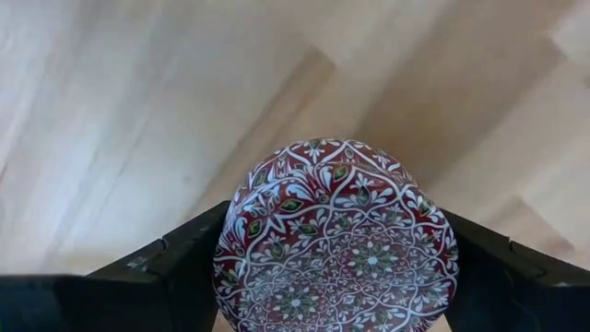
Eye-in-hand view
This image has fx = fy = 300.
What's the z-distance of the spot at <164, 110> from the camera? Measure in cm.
approximately 10.6 cm
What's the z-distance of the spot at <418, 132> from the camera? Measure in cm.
approximately 11.3 cm
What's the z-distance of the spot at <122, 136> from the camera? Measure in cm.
approximately 10.9 cm
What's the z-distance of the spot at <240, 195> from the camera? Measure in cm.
approximately 7.9 cm
